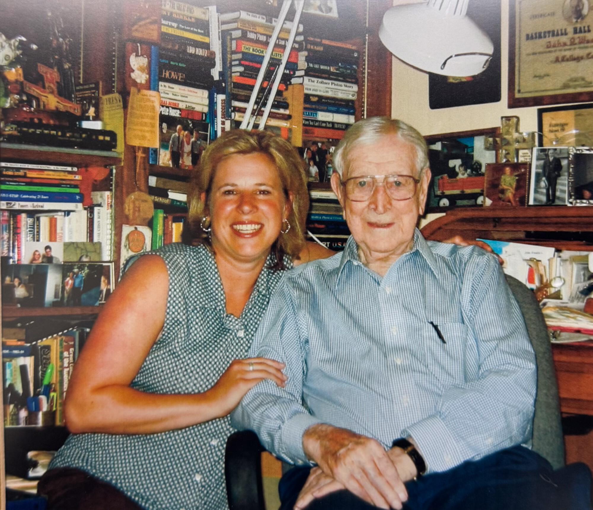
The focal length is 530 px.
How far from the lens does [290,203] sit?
1.70m

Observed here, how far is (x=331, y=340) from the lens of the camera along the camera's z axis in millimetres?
1425

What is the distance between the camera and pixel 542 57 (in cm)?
221

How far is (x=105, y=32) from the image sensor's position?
2084 millimetres

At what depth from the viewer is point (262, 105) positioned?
2.44 metres

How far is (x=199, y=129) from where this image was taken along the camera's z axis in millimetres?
2324

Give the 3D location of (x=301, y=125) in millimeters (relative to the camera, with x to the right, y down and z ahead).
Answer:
(24, -624, 2537)

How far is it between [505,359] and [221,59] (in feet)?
5.84

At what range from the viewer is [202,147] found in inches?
91.8

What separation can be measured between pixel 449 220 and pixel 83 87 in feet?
4.99

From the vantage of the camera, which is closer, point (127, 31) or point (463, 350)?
point (463, 350)

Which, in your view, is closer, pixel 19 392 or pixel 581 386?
pixel 581 386

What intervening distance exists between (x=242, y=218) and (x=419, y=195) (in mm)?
515

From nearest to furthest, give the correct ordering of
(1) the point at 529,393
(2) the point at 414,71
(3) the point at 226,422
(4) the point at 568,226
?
(1) the point at 529,393 < (3) the point at 226,422 < (4) the point at 568,226 < (2) the point at 414,71

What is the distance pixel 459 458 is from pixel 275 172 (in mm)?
932

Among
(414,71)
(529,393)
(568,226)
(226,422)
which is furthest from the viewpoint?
(414,71)

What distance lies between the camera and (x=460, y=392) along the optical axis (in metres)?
1.26

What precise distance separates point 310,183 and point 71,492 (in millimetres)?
1673

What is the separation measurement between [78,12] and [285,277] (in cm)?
137

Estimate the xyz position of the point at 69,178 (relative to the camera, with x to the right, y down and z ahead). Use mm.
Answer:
(-888, -300, 2064)

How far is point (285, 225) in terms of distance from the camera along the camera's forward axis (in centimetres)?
171

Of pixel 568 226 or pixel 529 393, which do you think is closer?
pixel 529 393

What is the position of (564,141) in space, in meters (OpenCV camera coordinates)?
(1.09, -0.46, 2.16)
